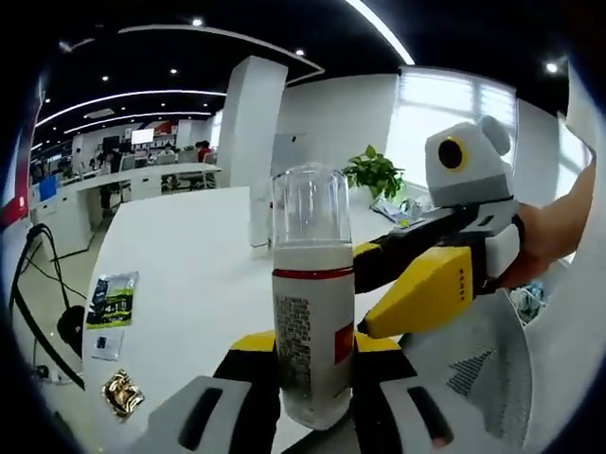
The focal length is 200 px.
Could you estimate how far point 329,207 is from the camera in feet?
0.24

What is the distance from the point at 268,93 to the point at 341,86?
1.18 metres

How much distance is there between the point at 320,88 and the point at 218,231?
3.44m

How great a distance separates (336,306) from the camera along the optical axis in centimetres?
7.0

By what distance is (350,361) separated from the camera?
0.244 feet

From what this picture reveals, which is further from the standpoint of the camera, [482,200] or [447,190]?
[447,190]

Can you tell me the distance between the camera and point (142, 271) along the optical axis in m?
0.32

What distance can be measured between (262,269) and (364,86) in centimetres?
315.9

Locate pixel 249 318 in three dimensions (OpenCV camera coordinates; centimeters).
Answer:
(-10.1, 12.6, 29.3)

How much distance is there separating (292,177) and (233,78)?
350.9 cm

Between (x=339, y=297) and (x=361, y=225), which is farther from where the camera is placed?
(x=361, y=225)

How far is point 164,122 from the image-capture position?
4.22m

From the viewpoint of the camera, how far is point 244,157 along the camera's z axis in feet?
8.46

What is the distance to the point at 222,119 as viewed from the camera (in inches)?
99.64

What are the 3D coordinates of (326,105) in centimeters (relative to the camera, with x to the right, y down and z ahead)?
(22.7, -221.3, 275.9)

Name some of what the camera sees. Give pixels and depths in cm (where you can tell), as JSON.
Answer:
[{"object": "potted plant", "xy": [374, 176], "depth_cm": 108.3}, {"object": "white spray bottle", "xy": [313, 313], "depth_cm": 6.7}, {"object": "white pillar", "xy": [248, 124], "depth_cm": 238.7}, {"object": "white table", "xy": [189, 254], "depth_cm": 42.2}, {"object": "green sachet", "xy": [112, 301]}, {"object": "gold packet", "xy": [123, 392]}]

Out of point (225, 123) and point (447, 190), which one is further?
point (225, 123)

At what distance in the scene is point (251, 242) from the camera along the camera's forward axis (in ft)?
1.46
